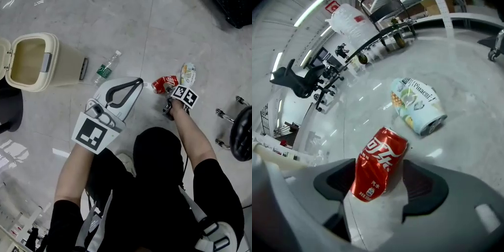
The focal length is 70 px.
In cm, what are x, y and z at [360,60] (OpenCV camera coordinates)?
(-19.2, -67.8, 61.1)

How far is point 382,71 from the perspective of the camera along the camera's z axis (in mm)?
350

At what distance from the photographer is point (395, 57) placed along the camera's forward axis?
0.358 m

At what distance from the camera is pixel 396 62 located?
12.47 inches

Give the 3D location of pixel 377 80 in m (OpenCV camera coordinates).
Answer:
(-0.002, -0.227, 0.334)

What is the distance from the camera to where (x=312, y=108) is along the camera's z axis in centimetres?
389.6

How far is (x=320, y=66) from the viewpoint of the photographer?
26.95 inches

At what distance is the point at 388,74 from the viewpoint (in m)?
0.301

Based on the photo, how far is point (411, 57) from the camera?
267mm

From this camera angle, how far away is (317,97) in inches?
114.15

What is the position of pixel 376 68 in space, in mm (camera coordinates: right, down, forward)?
(-14, -388, 426)
